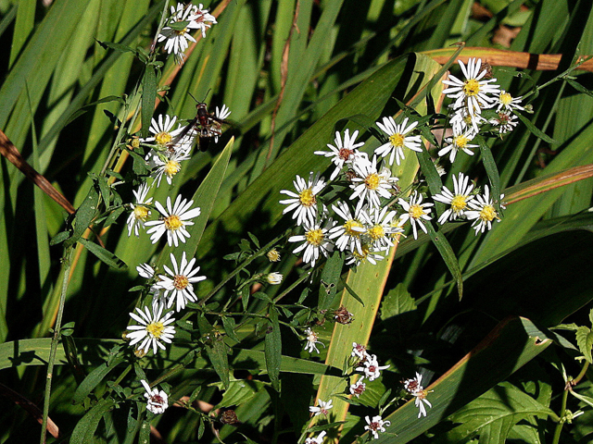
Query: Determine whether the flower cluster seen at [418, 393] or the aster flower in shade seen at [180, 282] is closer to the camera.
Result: the aster flower in shade
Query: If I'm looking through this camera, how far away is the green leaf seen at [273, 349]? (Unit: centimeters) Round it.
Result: roughly 24 cm
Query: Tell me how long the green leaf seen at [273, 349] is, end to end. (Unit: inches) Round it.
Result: roughly 1 in
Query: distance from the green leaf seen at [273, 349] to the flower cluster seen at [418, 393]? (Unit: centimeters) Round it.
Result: roughly 7 cm
